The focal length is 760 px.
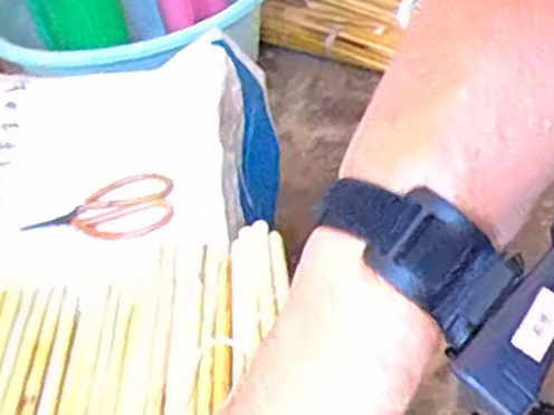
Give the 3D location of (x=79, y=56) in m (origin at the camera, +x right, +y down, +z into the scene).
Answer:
(-0.267, -0.205, 1.033)

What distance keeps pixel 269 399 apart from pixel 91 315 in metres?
0.259

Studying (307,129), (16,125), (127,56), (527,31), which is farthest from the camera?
(307,129)

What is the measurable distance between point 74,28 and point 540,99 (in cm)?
112.7

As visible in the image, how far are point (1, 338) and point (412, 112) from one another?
0.334 metres

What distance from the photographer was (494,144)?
0.875 feet

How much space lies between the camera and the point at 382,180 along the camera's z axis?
279 mm

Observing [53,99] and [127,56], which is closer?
[53,99]

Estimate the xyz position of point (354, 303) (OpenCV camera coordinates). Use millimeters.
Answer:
(28, 34, 269)

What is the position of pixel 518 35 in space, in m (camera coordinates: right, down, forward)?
(0.084, -0.060, 0.264)

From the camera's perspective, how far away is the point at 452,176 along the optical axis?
0.267 meters

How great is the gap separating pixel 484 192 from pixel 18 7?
1046 mm

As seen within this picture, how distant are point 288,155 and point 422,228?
2.892 ft

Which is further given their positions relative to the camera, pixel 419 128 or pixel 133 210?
pixel 133 210

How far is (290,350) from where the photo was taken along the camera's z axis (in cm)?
27.4

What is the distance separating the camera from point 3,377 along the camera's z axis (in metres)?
0.468

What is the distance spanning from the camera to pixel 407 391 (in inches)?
10.57

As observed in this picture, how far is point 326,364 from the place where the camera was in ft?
0.879

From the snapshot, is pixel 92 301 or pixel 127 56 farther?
pixel 127 56

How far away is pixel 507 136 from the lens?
268 mm

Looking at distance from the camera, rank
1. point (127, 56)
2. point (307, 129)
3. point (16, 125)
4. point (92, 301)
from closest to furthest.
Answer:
point (92, 301) < point (16, 125) < point (127, 56) < point (307, 129)

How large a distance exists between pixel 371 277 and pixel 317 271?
0.82 inches

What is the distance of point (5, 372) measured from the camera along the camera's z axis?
472mm
